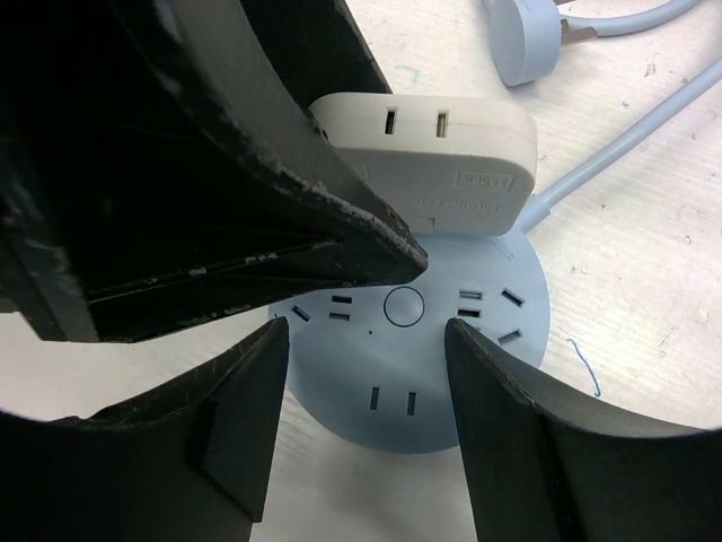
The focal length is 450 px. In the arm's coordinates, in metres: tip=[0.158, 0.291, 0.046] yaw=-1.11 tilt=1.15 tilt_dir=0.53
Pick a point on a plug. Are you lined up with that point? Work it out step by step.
Plug: pixel (530, 33)
Going straight down, the gripper lands at: (369, 334)
Offset right in the picture ≈ 0.065 m
Offset up in the picture ≈ 0.114 m
Picture right, in the arm's axes = (cos(yaw), sin(yaw)) = (cos(-1.11), sin(-1.11)) = (0.445, -0.896)
Picture up, in the arm's axes = (-sin(yaw), cos(yaw)) = (0.896, 0.445)
Move = offset right · picture right + offset up · picture up = 0.065 · (0.445, -0.896) + 0.114 · (0.896, 0.445) = (0.131, -0.008) m
New position = tip + move = (0.158, 0.291) + (0.131, -0.008) = (0.289, 0.283) m
Length of the move = √(0.131² + (-0.008)²) = 0.131 m
Lined up (within 0.02 m)? 0.131 ≥ 0.02, so no
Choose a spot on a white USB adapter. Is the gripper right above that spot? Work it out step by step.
White USB adapter: pixel (449, 160)
Going straight down, the gripper lands at: (369, 334)
Offset right in the picture ≈ 0.028 m
Offset up in the picture ≈ 0.034 m
Picture right, in the arm's axes = (cos(yaw), sin(yaw)) = (cos(-1.11), sin(-1.11)) = (0.445, -0.896)
Picture up, in the arm's axes = (-sin(yaw), cos(yaw)) = (0.896, 0.445)
Move = offset right · picture right + offset up · picture up = 0.028 · (0.445, -0.896) + 0.034 · (0.896, 0.445) = (0.043, -0.010) m
New position = tip + move = (0.158, 0.291) + (0.043, -0.010) = (0.201, 0.281) m
Length of the move = √(0.043² + (-0.010)²) = 0.044 m
Lined up (within 0.02 m)? 0.044 ≥ 0.02, so no
